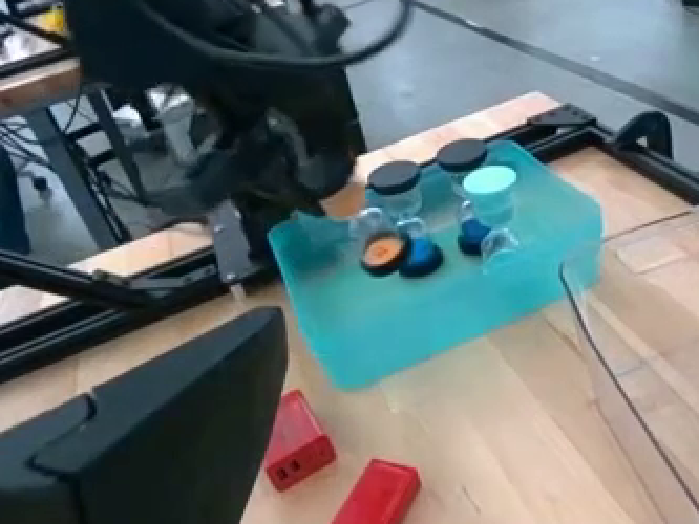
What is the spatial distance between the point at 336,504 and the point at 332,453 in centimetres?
3.6

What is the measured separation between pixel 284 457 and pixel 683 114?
2.451 m

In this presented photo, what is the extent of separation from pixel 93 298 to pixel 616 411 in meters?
0.484

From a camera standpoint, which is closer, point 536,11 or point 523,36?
point 523,36

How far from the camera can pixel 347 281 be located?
66.3 centimetres

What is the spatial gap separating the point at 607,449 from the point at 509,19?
3.781 meters

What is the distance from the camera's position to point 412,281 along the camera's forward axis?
0.630 metres

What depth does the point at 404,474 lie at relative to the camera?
440 millimetres

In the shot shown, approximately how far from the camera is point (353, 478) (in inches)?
18.55

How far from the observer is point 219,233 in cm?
73.8

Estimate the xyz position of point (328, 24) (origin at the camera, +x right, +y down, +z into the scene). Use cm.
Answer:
(-1.2, -14.3, 40.7)

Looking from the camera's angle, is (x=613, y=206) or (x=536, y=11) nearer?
(x=613, y=206)

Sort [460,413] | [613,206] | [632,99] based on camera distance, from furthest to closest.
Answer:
[632,99] > [613,206] > [460,413]

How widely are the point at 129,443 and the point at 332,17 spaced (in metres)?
0.378

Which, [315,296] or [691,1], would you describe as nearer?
[315,296]

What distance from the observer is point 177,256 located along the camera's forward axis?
2.464 feet

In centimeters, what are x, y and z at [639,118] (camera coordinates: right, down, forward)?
(30.8, -15.3, 68.0)

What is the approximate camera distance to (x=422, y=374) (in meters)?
0.531

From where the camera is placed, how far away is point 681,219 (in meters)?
0.585

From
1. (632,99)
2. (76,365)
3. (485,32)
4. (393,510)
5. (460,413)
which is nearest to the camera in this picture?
(393,510)

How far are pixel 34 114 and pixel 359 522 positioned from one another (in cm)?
172.9

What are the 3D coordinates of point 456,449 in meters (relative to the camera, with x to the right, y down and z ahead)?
(0.074, 0.127, 0.463)

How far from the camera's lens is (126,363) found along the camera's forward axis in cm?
66.3
